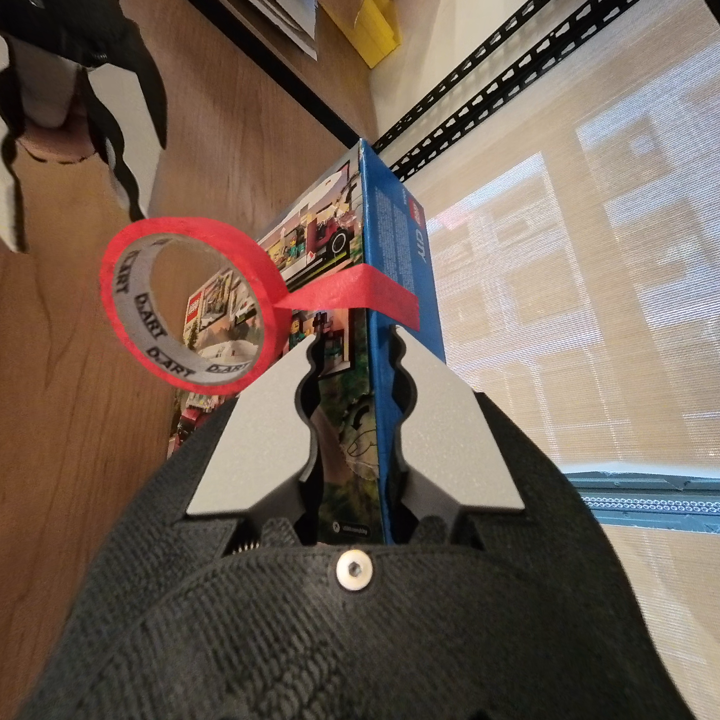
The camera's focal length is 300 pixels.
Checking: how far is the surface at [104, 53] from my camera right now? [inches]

Somewhere near 6.3in.

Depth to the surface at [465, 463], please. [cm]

7.3cm.

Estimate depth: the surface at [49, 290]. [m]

It's 0.258m away.

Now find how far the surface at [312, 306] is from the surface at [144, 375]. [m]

~0.238m

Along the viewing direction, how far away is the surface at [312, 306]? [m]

0.152m, roughly.

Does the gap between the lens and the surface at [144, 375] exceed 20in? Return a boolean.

False

